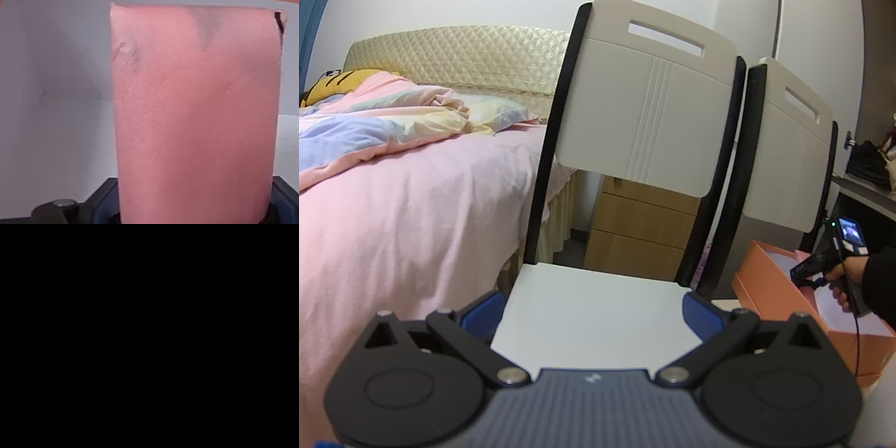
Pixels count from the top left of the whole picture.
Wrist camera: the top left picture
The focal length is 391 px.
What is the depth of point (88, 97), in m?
0.271
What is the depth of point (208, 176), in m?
0.097
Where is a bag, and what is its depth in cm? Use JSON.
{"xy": [194, 104], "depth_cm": 9.2}
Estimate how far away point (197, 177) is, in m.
0.096
